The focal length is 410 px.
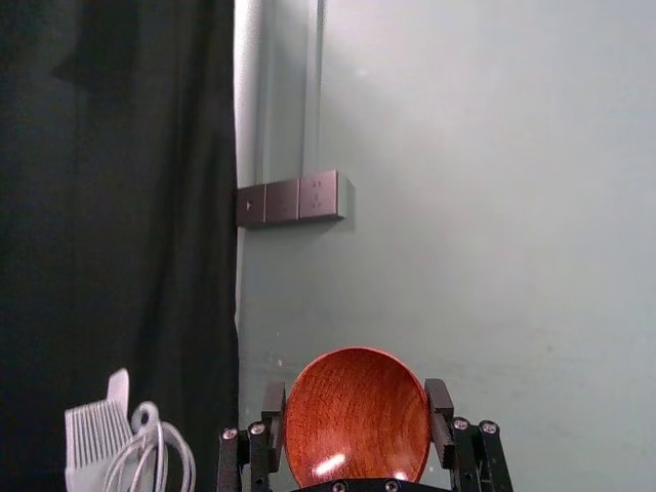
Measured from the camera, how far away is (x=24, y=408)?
64.3 cm

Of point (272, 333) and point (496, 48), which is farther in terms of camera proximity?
point (272, 333)

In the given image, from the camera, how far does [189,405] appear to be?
0.82 m

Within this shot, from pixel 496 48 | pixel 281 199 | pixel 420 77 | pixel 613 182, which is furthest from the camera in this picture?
pixel 281 199

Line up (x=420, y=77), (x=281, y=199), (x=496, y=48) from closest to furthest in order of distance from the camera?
(x=496, y=48) → (x=420, y=77) → (x=281, y=199)

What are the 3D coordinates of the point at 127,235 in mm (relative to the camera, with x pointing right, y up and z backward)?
(-373, 22, -751)

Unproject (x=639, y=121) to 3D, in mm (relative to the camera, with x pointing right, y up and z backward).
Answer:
(420, 169, -539)

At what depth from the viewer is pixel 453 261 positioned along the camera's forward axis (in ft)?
2.15

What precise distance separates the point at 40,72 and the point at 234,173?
0.37 m

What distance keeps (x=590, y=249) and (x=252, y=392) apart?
682mm

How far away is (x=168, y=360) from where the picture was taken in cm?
78.5

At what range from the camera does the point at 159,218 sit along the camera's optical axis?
2.585ft

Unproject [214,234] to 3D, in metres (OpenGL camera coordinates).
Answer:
(-0.238, 0.027, -0.854)

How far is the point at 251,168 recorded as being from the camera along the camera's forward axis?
0.89 meters

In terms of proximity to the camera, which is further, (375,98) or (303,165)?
(303,165)

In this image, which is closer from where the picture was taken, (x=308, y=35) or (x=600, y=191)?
(x=600, y=191)

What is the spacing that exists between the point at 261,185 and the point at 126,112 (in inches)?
11.26

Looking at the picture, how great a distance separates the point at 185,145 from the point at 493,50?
0.60 m

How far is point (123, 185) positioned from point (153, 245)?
0.12m

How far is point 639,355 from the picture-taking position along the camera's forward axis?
1.705ft

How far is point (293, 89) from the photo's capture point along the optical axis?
2.815ft

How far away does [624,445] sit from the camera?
0.52 m

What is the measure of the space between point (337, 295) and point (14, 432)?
1.864 feet
